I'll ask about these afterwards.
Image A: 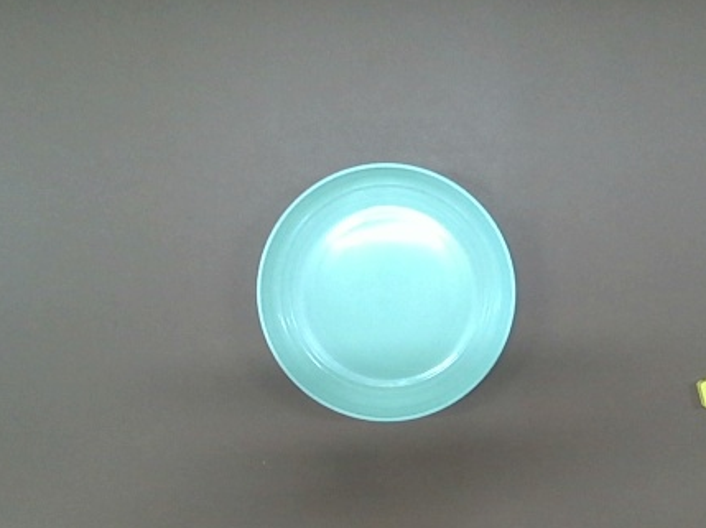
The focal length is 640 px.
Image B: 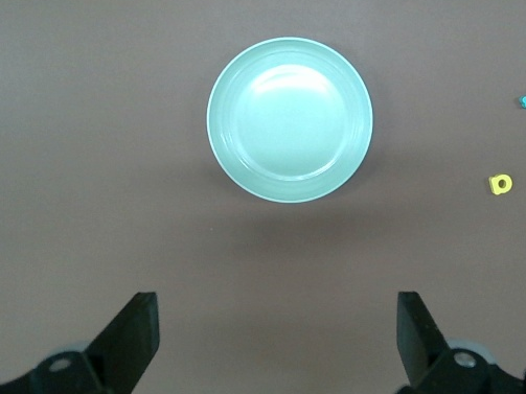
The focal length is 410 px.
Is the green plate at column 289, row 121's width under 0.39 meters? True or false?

True.

